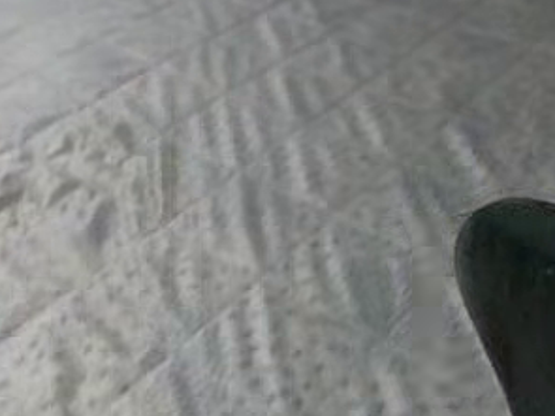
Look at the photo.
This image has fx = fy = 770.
Prompt: Report the depth value at the point at column 505, row 262. No need to be exact.
Response: 9 centimeters.

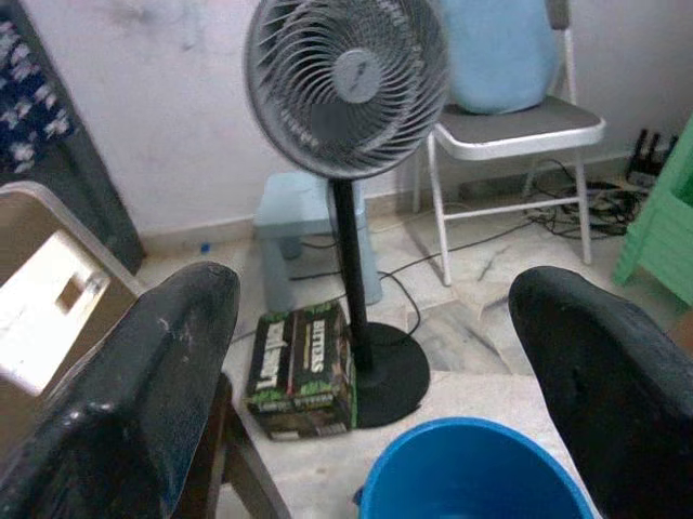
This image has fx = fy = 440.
Prompt: Report the depth value at the point at column 434, row 274. No need to be exact.
Response: 125 centimeters.

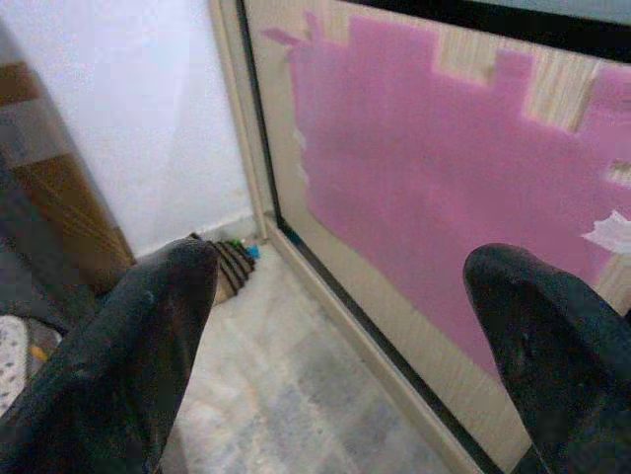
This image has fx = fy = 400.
Prompt: Report the depth value at the point at column 291, row 294. No need to be exact.
Response: 103 centimeters.

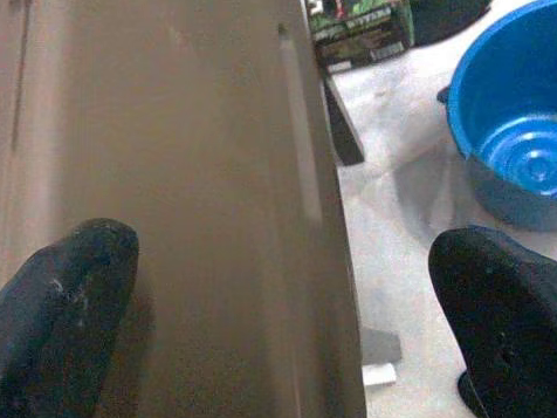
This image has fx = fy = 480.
Prompt: Report the depth value at the point at column 552, row 361. No need to be exact.
Response: 7 centimeters.

